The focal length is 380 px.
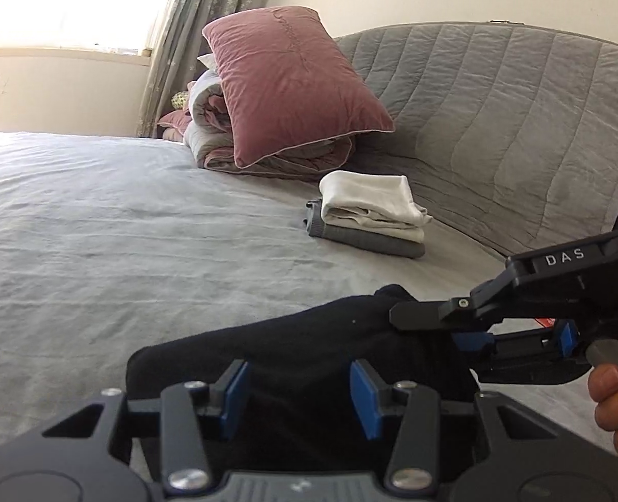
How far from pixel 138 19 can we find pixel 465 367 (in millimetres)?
2820

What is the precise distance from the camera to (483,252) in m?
0.739

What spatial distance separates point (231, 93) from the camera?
93.7cm

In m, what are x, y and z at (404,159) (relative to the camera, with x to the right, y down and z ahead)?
(0.274, -0.265, 1.059)

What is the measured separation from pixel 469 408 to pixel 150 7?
287.5 cm

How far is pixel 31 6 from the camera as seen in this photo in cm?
161.7

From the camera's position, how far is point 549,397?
28.4cm

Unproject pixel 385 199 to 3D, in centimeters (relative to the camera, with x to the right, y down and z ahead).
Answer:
(13.1, -9.0, 64.4)

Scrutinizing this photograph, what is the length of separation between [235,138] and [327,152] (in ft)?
1.141

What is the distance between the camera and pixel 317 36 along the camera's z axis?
989 mm

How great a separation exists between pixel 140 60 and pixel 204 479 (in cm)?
267.2

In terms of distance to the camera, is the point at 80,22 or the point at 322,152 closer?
the point at 322,152

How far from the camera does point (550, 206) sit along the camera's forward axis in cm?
68.6

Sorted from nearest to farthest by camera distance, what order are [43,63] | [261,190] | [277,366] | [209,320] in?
1. [277,366]
2. [209,320]
3. [261,190]
4. [43,63]

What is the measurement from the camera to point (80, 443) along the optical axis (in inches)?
2.39

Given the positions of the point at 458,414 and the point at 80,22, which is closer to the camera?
the point at 458,414

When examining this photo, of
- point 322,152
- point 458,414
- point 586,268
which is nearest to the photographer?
point 458,414

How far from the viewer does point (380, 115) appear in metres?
0.919

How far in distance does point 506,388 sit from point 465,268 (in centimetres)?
37.5

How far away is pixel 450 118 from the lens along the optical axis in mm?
953

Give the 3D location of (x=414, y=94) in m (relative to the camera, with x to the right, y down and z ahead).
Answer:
(0.332, -0.498, 1.102)

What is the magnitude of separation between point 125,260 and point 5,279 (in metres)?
0.131

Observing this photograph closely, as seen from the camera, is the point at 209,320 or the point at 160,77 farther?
the point at 160,77
